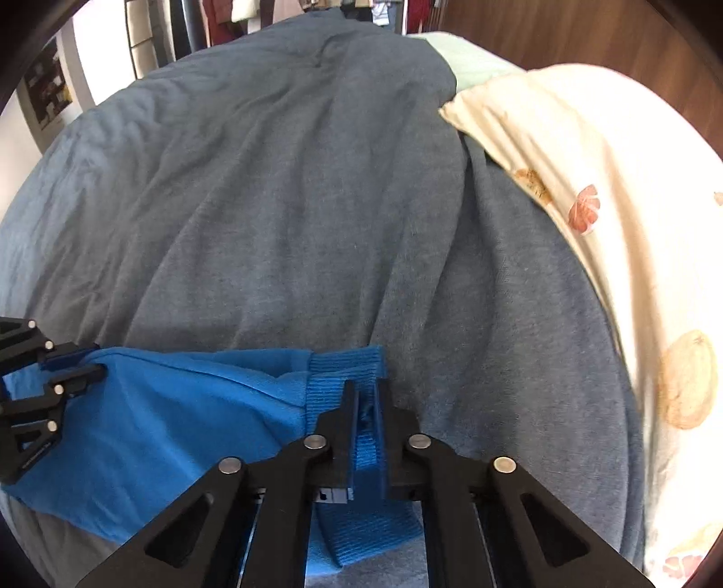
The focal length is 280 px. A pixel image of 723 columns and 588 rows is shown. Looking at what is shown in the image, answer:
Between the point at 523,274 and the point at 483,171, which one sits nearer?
the point at 523,274

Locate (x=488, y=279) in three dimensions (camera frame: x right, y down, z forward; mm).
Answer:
(65, -17, 136)

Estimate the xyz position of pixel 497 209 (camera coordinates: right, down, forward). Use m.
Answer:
(0.083, -0.064, 0.152)

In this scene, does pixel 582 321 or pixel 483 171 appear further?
pixel 483 171

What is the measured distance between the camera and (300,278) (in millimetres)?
154

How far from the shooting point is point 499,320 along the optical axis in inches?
4.90

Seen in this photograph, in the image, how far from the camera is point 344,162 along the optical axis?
196 mm

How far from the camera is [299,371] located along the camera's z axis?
120 mm

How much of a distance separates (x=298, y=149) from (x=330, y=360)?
184mm

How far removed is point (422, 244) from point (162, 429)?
17.2 cm

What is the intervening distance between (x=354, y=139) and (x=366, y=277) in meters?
0.141

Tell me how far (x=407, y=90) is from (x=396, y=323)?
0.261m

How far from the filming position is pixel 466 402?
0.381 feet

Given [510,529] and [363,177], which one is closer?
[510,529]

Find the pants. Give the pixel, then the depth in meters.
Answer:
[180,407], 0.112 meters

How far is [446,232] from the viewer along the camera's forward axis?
0.484ft

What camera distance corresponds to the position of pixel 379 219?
17.0cm

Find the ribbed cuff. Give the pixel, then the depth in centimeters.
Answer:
(348,362), 12.2 centimeters

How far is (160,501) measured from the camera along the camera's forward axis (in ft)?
0.301
